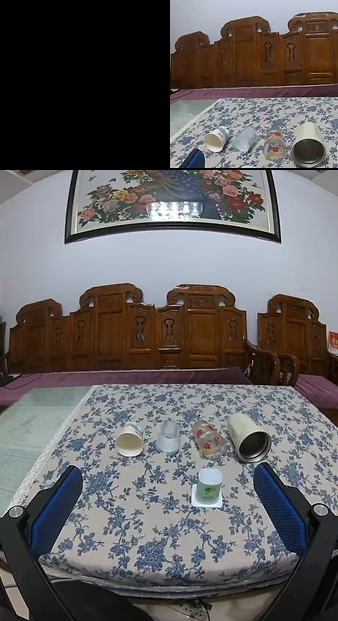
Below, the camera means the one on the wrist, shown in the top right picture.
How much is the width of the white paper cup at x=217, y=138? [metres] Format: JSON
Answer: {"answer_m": 0.064}
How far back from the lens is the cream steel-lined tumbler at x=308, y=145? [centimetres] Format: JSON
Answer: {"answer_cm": 47.6}
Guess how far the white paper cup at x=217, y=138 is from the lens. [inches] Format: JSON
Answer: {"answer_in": 21.5}
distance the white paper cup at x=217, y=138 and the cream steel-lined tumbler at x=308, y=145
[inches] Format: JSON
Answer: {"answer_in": 11.4}
